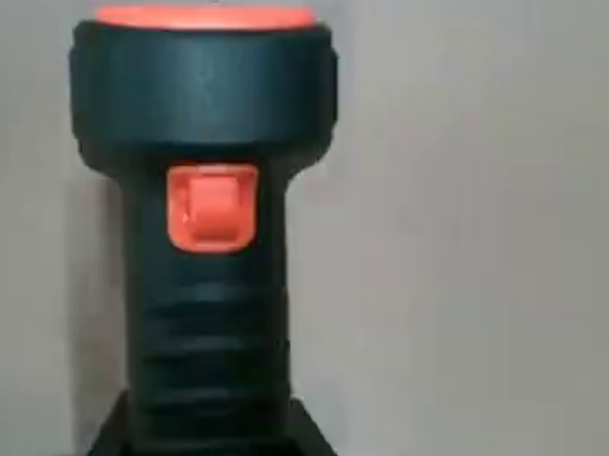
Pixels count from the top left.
Seen from the camera, point [596, 218] lies further off than the scanner at [203, 208] by about 4.4 inches.
As for point [165, 270] and point [126, 401], the farther away is point [126, 401].
When point [242, 240] and point [420, 305] are compared by camera distance, the farther is point [420, 305].
Point [165, 270] and the scanner at [203, 208] are 0.6 inches apart.
